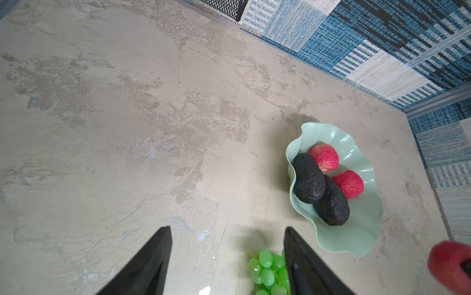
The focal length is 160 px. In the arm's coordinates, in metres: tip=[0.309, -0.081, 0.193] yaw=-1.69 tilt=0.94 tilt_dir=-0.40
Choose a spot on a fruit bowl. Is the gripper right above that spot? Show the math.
Fruit bowl: pixel (354, 237)
Spot straight below the gripper: (182, 229)
Offset right in the picture ≈ 0.297 m
Offset up in the picture ≈ -0.016 m
Picture right, in the arm's axes = (cos(yaw), sin(yaw)) = (cos(-1.69), sin(-1.69)) = (-0.119, -0.993)
Picture up, in the arm's axes = (-sin(yaw), cos(yaw)) = (0.993, -0.119)
Move = offset right × picture right + offset up × picture up = 0.297 × (-0.119, -0.993) + (-0.016) × (0.993, -0.119) = (-0.051, -0.293) m
New position = tip + move = (0.309, -0.081) + (-0.051, -0.293) = (0.258, -0.374) m
Length of the move = √((-0.051)² + (-0.293)²) = 0.297 m
Lined up (within 0.02 m)? 0.297 ≥ 0.02, so no
